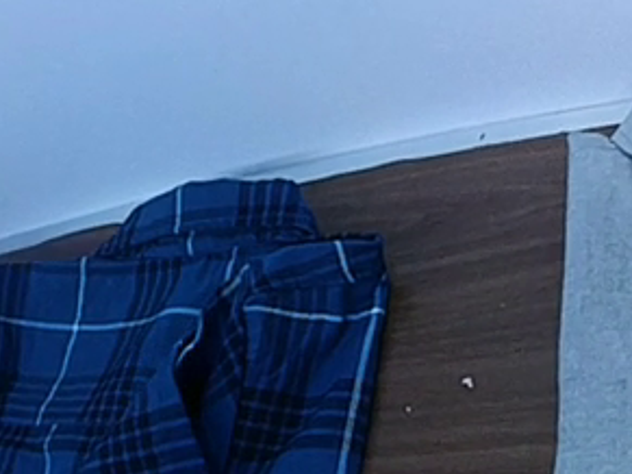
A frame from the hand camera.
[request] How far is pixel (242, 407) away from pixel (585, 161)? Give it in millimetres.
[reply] 216 mm.
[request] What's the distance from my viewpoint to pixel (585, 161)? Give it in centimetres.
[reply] 36.1 cm.
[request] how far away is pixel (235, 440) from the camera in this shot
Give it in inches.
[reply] 14.2 in.
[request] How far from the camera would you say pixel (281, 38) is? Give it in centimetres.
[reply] 44.6 cm.
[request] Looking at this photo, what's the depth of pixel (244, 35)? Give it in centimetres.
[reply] 44.7 cm.
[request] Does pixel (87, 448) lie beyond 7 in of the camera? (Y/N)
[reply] Y.
